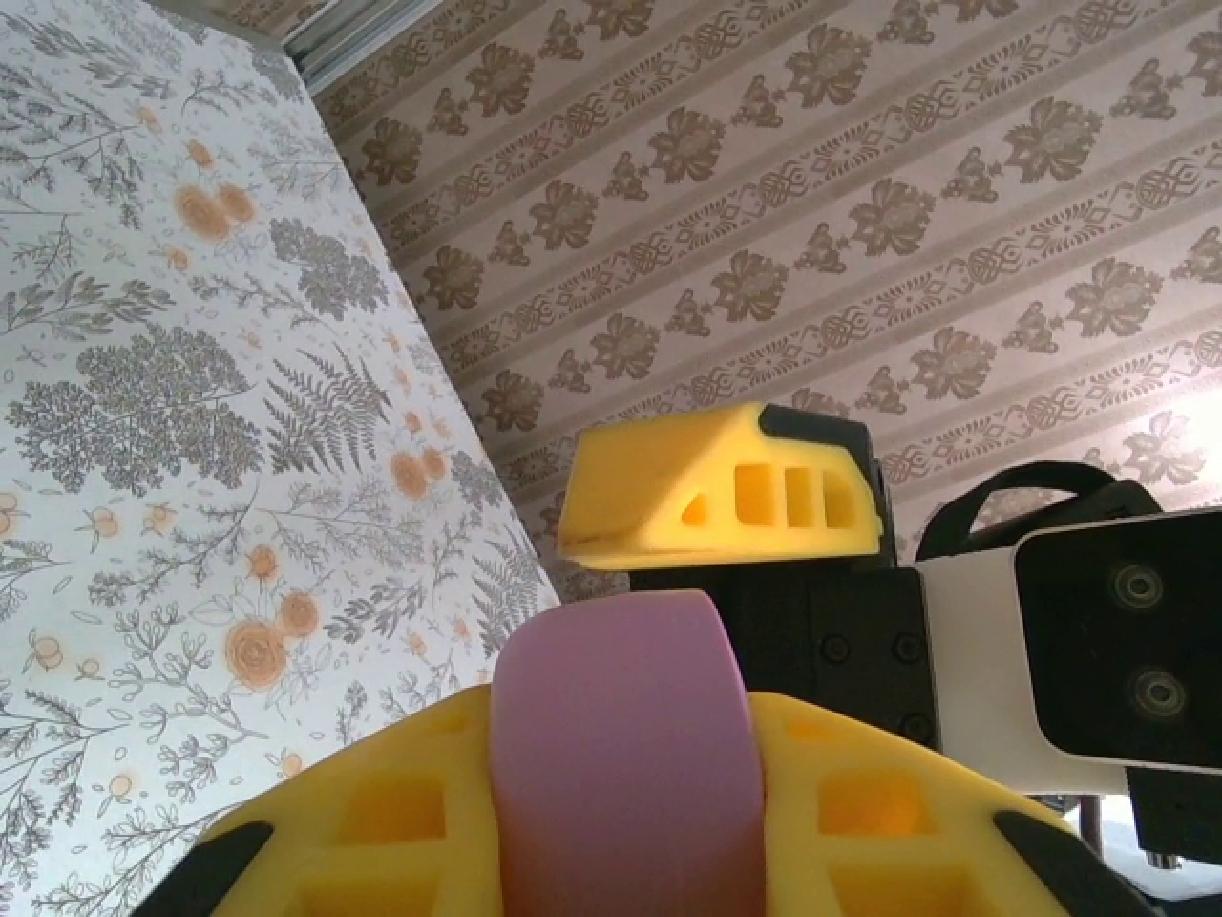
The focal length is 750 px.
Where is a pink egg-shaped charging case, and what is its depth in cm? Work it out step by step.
Pixel: (611, 726)
Edges: (489, 759), (758, 753)
Size in the image = √((758 − 489)² + (759 − 753)²) = 269 px
Real size ≈ 2.5 cm
Depth = focal length × real size ÷ size in the image = 750 × 2.5 ÷ 269 = 7.0 cm
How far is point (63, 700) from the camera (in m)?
0.32
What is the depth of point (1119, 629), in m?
0.13
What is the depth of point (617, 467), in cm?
11.7
